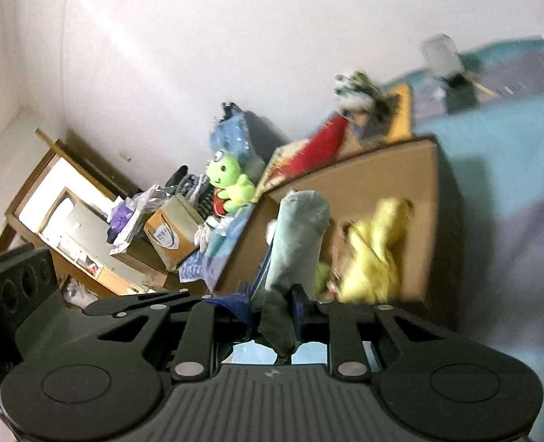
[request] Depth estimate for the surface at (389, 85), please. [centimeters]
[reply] ~60.1 cm
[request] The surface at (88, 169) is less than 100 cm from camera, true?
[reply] nope
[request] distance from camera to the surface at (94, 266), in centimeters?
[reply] ~351.9 cm
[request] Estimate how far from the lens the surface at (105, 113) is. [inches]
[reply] ~49.5 in
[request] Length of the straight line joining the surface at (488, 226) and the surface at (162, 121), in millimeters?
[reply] ~1242 mm
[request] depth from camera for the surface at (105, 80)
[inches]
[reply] ~40.1 in
